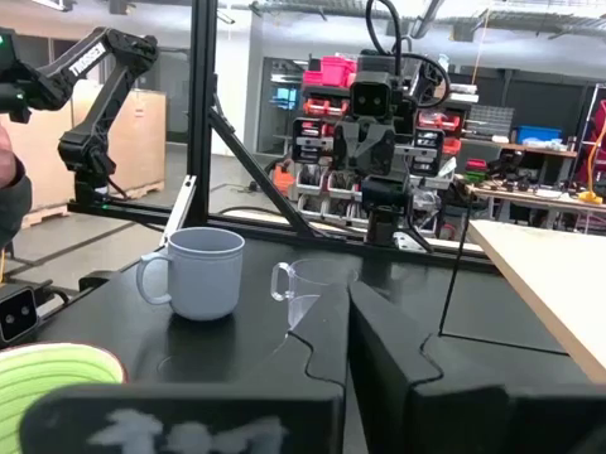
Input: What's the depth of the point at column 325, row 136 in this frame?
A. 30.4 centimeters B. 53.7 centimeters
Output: B
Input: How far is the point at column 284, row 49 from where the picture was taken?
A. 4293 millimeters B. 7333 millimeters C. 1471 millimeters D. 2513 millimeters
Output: A
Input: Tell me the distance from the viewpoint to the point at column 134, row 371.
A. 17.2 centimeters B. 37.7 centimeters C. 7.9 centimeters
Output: B
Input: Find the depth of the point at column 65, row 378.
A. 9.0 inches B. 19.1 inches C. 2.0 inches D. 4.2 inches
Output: A
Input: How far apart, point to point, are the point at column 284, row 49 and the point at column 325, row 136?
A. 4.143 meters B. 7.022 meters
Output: A
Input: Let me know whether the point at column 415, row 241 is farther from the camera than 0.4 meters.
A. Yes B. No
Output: A
